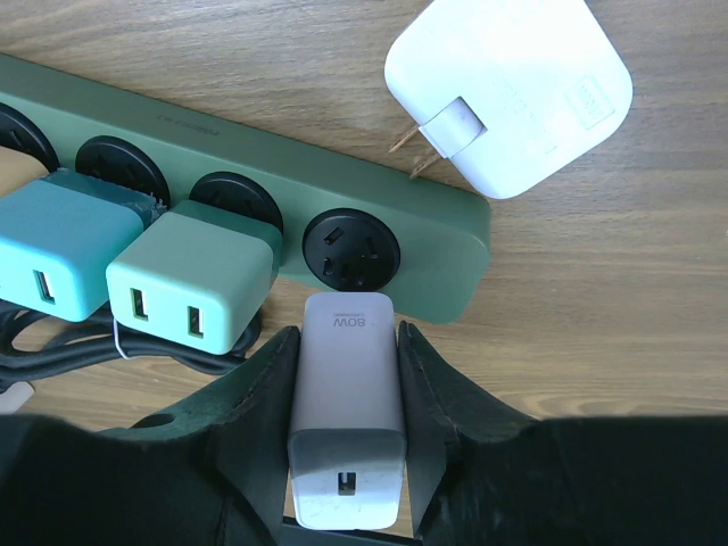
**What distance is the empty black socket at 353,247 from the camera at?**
~6 inches.

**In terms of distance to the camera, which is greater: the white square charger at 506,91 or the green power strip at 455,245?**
The green power strip.

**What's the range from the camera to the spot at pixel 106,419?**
~14 inches.

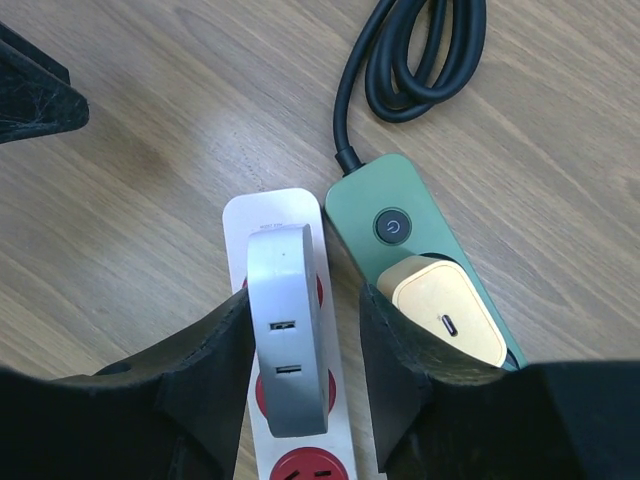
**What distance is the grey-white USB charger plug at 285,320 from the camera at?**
~4 inches.

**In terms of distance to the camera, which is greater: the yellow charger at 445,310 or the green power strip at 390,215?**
The green power strip.

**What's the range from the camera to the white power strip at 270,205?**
~7 inches.

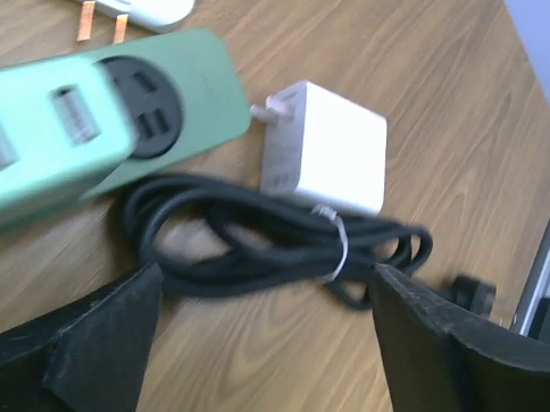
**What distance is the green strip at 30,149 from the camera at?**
~4 inches.

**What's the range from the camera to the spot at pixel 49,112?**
~4 inches.

